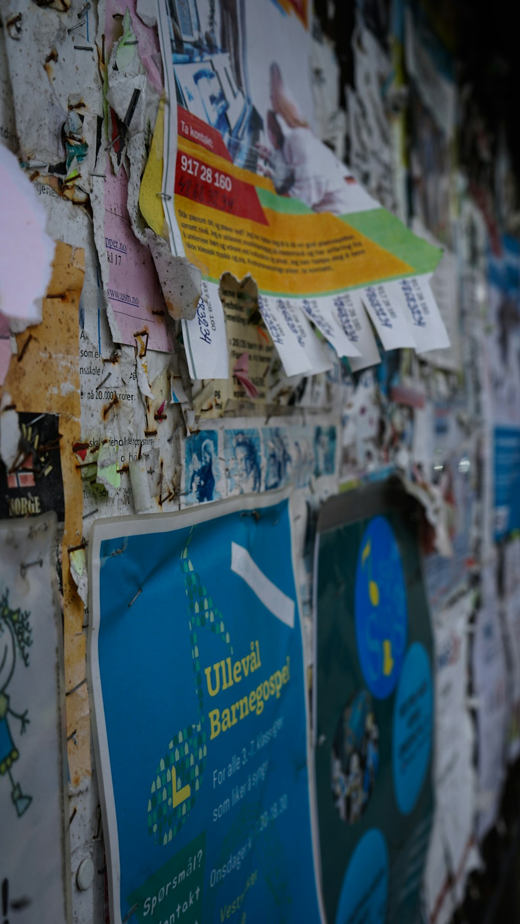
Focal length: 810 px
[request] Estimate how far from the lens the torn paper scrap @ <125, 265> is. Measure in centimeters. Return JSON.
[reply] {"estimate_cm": 47.3}
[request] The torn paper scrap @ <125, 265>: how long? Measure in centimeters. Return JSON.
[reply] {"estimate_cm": 11.5}
